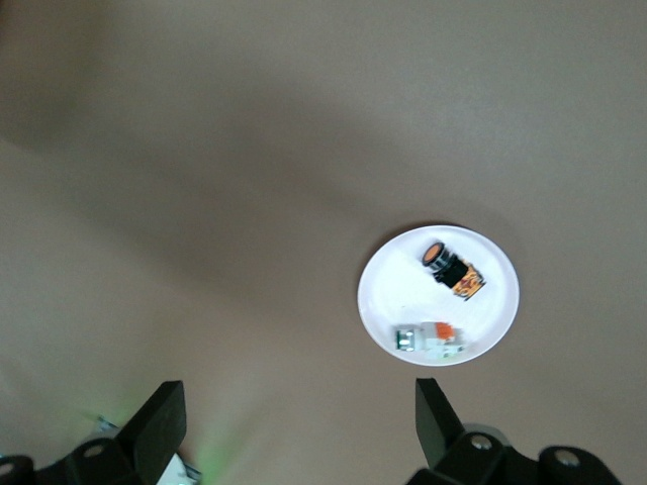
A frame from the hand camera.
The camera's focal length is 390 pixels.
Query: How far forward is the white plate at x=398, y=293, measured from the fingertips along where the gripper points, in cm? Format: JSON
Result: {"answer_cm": 31.5}
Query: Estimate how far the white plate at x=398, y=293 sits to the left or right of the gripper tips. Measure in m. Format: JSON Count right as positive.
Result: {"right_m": 0.104}
